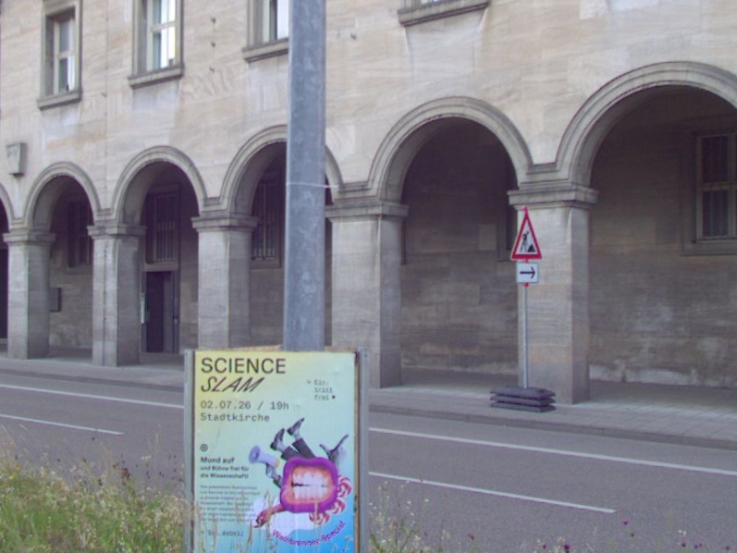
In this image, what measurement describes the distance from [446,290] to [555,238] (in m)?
5.30

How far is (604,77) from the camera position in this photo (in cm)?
1464

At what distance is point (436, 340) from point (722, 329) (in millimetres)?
5760

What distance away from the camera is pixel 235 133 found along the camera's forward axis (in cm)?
1907

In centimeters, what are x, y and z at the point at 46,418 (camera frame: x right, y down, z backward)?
(-451, 194, -1249)

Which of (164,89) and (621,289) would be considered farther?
(164,89)

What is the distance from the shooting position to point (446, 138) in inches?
795

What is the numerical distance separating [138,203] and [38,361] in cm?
537

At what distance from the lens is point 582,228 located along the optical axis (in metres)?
15.1

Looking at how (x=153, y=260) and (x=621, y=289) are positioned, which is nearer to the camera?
(x=621, y=289)

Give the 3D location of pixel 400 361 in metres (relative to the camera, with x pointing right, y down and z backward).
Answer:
(0.56, 1.51, -17.29)

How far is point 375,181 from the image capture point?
55.7 ft

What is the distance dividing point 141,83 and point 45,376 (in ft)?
22.3

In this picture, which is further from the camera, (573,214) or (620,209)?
(620,209)

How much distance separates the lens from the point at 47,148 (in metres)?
22.8

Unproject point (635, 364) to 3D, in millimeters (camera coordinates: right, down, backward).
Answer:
(4855, 1589, -17803)

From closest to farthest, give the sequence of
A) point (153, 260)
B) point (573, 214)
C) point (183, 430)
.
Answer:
point (183, 430) → point (573, 214) → point (153, 260)

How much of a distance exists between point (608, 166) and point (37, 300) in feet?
47.4

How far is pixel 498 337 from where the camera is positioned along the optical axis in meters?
19.3

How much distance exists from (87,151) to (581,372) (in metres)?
13.0

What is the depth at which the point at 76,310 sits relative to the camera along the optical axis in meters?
27.4

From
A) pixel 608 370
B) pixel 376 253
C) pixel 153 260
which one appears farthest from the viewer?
pixel 153 260

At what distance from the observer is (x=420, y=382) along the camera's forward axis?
1844 cm
